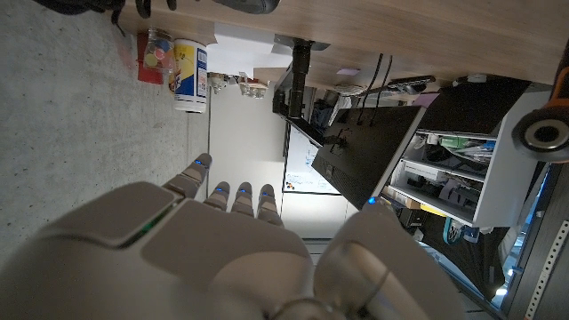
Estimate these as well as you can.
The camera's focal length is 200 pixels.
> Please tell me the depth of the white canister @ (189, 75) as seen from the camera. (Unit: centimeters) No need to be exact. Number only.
66
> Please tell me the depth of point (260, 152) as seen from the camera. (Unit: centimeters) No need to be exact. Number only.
222
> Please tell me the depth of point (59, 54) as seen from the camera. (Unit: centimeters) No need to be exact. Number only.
42
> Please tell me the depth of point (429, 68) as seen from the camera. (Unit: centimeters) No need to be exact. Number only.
61
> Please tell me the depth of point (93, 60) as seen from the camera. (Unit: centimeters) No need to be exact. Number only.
51
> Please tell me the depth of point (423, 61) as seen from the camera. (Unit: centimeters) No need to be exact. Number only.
54
